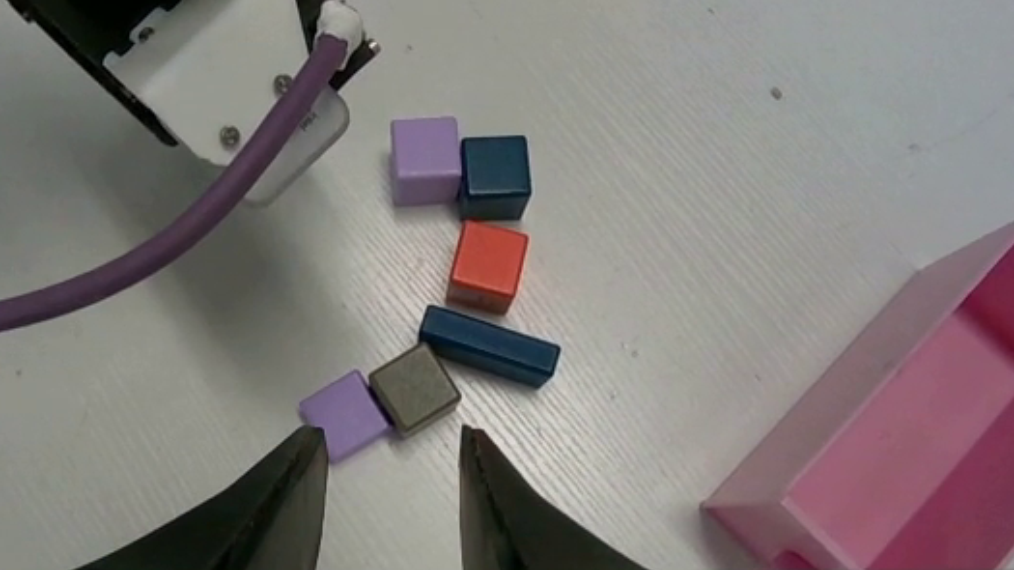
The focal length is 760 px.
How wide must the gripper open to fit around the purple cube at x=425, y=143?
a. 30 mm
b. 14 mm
a

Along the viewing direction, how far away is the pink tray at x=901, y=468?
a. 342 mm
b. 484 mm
a

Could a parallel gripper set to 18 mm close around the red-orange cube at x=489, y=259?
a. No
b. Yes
a

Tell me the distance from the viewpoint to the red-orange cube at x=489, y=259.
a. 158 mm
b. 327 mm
b

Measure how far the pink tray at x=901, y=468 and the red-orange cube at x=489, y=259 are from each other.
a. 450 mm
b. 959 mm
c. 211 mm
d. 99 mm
c

